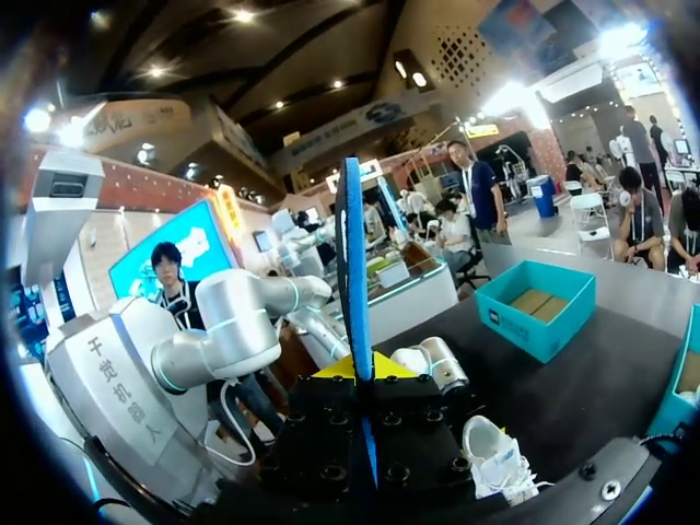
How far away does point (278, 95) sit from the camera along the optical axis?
4148mm

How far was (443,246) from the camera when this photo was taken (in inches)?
107.38

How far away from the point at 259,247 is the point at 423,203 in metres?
4.07

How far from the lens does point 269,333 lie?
38.0cm

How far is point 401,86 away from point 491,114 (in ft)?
8.68

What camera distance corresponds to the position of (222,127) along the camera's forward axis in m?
3.72

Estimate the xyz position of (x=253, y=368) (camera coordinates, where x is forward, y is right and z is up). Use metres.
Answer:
(0.339, -0.196, -0.172)

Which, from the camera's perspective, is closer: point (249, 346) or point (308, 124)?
point (249, 346)

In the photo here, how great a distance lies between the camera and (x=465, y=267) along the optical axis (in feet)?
8.07

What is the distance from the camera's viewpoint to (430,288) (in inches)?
59.82

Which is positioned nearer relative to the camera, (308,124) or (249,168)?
(249,168)

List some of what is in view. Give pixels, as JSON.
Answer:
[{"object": "shoe", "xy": [499, 455]}, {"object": "insole", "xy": [351, 252]}]

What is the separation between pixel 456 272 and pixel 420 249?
1044 millimetres

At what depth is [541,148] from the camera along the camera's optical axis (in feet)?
12.96

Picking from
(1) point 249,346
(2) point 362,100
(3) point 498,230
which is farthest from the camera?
(2) point 362,100

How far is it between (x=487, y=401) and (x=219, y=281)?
0.67 m

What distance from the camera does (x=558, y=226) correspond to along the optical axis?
295.6 centimetres

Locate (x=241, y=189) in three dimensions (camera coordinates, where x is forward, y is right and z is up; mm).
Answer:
(5375, -3411, 2172)
